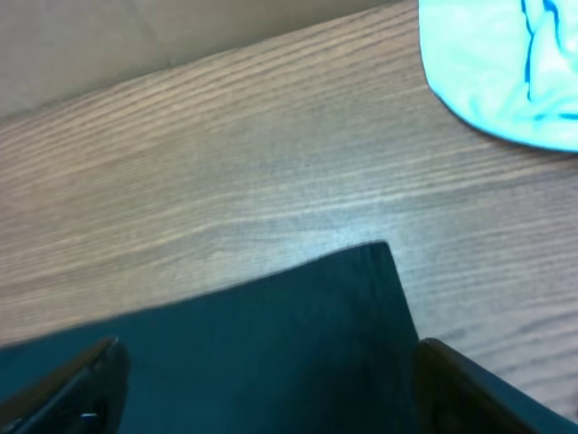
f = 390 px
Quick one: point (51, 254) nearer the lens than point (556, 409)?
Nope.

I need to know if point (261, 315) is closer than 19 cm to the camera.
Nope.

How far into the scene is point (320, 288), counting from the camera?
Around 26.6 cm.

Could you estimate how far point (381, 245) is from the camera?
Around 26.7 cm.

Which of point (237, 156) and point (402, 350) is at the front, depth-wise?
Point (402, 350).

